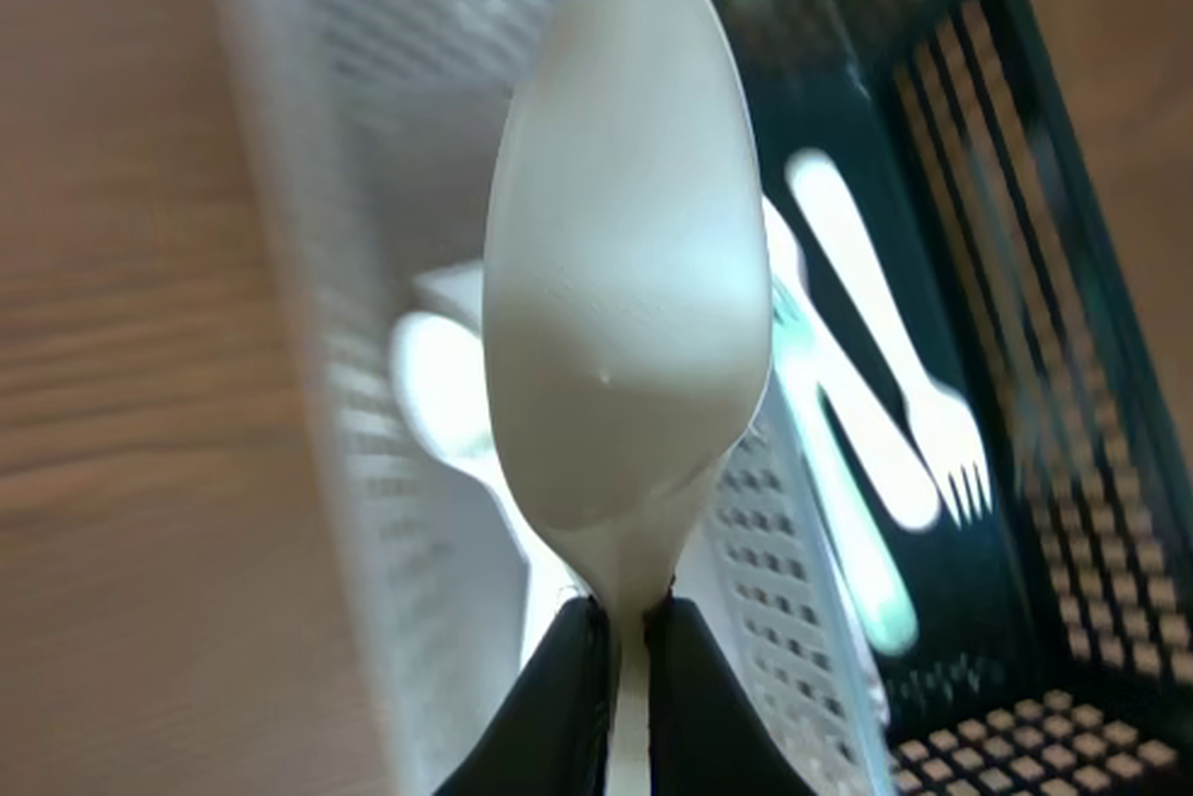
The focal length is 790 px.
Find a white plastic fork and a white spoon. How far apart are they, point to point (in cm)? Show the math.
White plastic fork: at (942, 424), depth: about 31.1 cm
White spoon: at (436, 349), depth: about 29.9 cm
Gap in the image plane: about 20.0 cm
Depth gap = 31.1 - 29.9 = 1.2 cm
Distance = sqrt(gap in the image plane^2 + depth gap^2) = sqrt(20.0^2 + 1.2^2) = 20.0 cm
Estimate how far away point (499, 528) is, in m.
0.296
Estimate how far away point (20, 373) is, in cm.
28.2
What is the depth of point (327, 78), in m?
0.313
